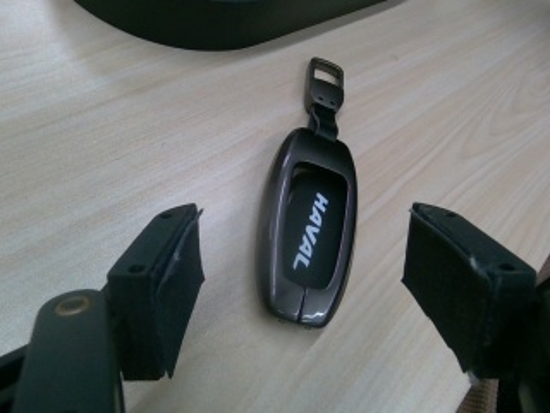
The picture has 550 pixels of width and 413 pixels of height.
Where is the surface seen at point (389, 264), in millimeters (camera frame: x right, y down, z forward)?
(52, 26, 172)

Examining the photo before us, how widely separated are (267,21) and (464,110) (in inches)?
5.68

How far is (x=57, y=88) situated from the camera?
0.513 ft

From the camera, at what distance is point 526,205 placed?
0.735 feet

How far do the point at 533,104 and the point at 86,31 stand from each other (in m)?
0.31

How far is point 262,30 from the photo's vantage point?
203mm

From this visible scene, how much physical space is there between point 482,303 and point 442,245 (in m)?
0.02

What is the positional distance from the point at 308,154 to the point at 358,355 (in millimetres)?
85

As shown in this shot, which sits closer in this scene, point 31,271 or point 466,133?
point 31,271

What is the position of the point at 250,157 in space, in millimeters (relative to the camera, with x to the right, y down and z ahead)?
(-12, -23, 174)

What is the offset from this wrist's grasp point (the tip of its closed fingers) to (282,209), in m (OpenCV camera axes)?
(-0.005, -0.007, 0.033)

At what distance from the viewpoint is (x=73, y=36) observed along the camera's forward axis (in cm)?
17.1

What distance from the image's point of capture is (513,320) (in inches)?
2.76

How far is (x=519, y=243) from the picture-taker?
20.6 centimetres

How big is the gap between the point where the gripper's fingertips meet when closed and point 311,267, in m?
0.03

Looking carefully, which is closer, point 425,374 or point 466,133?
point 425,374

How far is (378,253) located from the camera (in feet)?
0.57

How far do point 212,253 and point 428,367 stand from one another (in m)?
0.10

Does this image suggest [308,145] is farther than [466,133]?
No

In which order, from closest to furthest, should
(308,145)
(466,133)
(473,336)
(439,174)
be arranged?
(473,336) < (308,145) < (439,174) < (466,133)

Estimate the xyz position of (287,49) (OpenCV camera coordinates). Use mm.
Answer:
(7, -92, 218)

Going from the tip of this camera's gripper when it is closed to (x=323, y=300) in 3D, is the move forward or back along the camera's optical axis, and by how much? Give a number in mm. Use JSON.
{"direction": "forward", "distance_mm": 24}

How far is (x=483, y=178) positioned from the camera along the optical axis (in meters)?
0.22

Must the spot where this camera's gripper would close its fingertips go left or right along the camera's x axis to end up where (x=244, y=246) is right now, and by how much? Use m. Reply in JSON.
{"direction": "left", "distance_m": 0.020}

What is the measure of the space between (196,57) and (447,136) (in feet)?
0.51

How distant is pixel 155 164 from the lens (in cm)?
15.6

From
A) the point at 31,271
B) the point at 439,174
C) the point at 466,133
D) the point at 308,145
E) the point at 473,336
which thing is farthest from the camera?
the point at 466,133
